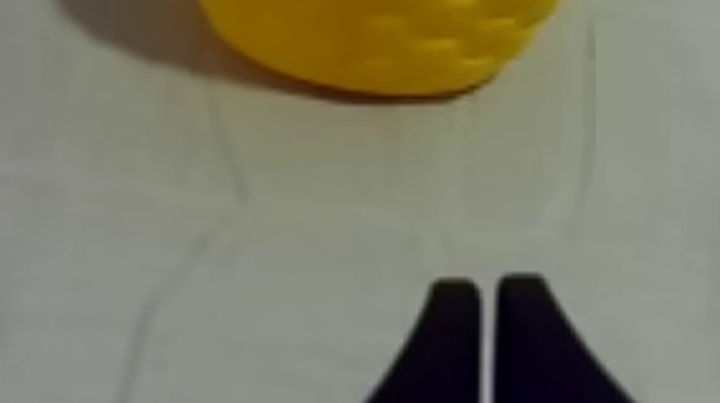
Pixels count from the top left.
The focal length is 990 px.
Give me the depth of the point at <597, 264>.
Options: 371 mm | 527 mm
371 mm
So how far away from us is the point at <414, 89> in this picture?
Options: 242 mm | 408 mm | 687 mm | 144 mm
408 mm
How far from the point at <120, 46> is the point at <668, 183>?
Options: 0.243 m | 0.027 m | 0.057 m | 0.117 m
0.243 m
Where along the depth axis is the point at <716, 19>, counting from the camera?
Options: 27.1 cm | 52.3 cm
52.3 cm
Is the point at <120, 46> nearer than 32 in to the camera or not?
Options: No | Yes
Yes
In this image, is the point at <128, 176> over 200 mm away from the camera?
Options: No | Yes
Yes
